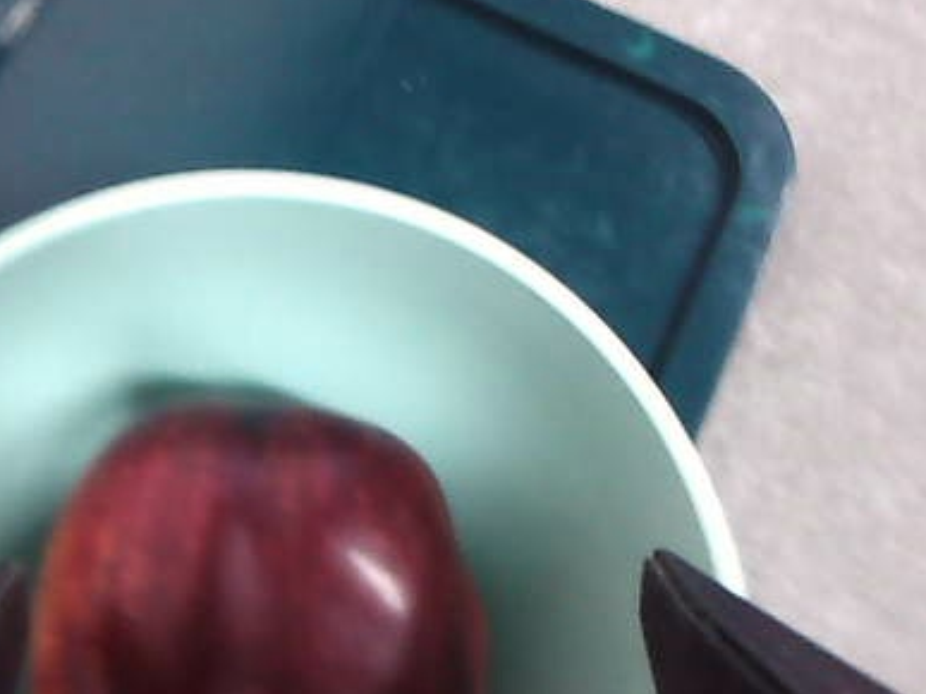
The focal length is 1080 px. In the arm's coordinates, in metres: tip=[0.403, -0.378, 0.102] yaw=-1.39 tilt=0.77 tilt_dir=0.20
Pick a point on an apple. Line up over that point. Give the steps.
Apple: at (259, 642)
Going straight down, the gripper lands at: (349, 608)
Offset right in the picture ≈ -0.011 m
Offset up in the picture ≈ -0.005 m
Picture right, in the arm's axes = (cos(yaw), sin(yaw)) = (cos(-1.39), sin(-1.39)) = (0.180, -0.984)
Picture up, in the arm's axes = (-sin(yaw), cos(yaw)) = (0.984, 0.180)
Move = offset right · picture right + offset up · picture up = -0.011 · (0.180, -0.984) + (-0.005) · (0.984, 0.180) = (-0.007, 0.010) m
Goal = tip + move = (0.403, -0.378) + (-0.007, 0.010) = (0.396, -0.368) m
Length of the move = √((-0.007)² + 0.010²) = 0.012 m
Lined up before the move (within 0.02 m)? 0.012 < 0.02, so yes
